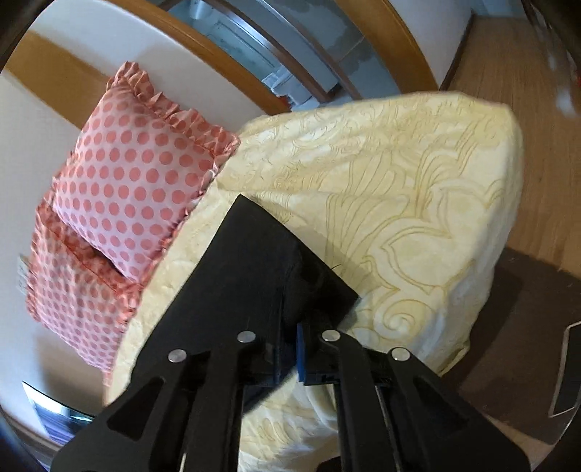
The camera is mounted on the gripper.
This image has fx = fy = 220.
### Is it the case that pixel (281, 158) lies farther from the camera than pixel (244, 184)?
Nope

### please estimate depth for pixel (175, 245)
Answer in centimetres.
Somewhere near 36.8 cm.

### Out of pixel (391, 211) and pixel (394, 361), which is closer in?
It's pixel (394, 361).

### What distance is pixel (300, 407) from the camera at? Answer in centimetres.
Roughly 9.1 cm.

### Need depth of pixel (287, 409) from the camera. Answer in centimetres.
9.4 cm from the camera.

